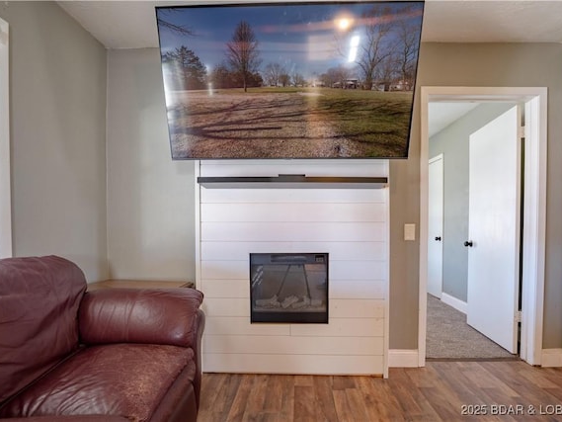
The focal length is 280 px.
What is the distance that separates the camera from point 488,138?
272cm

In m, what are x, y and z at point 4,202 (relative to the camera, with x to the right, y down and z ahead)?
(-1.43, -0.05, 1.46)

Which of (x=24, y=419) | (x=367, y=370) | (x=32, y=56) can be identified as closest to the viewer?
(x=24, y=419)

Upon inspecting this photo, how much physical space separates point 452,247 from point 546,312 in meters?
1.68

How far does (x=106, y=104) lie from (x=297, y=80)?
1.62 meters

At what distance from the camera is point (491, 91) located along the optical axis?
84.1 inches

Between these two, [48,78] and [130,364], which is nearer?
[130,364]

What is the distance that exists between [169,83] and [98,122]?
769 millimetres

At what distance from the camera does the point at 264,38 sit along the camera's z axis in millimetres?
1713

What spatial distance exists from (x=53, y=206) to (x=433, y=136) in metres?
4.75

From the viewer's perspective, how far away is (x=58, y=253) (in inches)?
71.9

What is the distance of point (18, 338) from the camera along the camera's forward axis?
1.10 meters

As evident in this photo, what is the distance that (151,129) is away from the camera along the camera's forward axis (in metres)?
2.30

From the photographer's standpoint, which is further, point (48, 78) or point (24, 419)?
point (48, 78)

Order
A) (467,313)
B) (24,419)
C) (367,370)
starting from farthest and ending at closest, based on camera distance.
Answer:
1. (467,313)
2. (367,370)
3. (24,419)

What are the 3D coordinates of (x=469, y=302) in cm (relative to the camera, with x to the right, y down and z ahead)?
(209, 102, 303)

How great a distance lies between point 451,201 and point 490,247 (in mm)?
1288

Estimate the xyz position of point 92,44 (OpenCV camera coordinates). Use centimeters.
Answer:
(-143, -126, 213)

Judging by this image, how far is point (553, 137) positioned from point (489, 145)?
58 cm

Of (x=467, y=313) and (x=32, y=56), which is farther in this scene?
(x=467, y=313)

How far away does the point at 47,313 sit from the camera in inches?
49.1

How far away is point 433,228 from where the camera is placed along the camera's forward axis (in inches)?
171

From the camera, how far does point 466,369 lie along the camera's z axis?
215 centimetres
